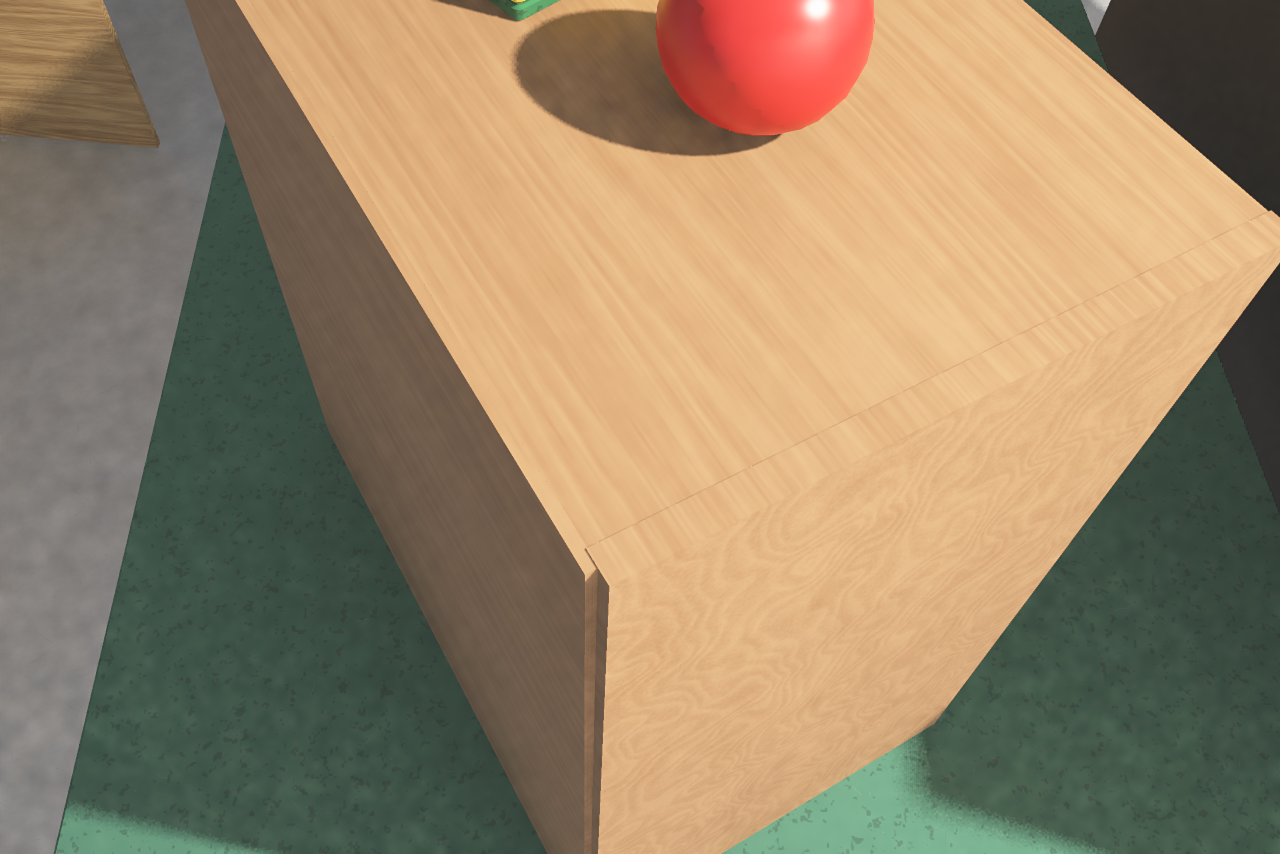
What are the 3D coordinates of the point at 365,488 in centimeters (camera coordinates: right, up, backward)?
(-17.5, -3.9, -73.8)

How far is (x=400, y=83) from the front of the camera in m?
0.371

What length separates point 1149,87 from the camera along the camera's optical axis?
1.061 metres

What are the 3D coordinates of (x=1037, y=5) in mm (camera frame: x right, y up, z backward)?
(381, 404, -1112)

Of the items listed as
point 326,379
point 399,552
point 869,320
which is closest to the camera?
point 869,320

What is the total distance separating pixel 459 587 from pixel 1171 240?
316mm

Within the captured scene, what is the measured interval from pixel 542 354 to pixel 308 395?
55.7cm

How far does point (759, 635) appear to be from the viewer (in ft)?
1.222

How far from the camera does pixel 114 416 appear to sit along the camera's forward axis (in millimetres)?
1839

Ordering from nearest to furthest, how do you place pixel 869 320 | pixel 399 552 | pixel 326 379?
pixel 869 320 → pixel 326 379 → pixel 399 552

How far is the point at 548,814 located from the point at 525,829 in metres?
0.108

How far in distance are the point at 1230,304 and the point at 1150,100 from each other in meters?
0.791

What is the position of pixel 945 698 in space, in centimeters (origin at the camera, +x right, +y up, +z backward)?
(17.5, -15.5, -66.3)

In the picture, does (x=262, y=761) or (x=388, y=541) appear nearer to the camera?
(x=262, y=761)

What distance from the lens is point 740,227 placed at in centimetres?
34.3

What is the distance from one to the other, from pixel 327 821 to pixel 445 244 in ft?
1.483

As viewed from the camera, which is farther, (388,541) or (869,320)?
(388,541)

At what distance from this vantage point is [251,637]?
727 millimetres

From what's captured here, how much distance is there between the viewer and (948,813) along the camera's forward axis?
684 millimetres

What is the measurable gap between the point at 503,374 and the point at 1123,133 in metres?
0.217

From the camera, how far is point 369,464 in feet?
2.124

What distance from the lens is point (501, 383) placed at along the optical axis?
0.308 metres
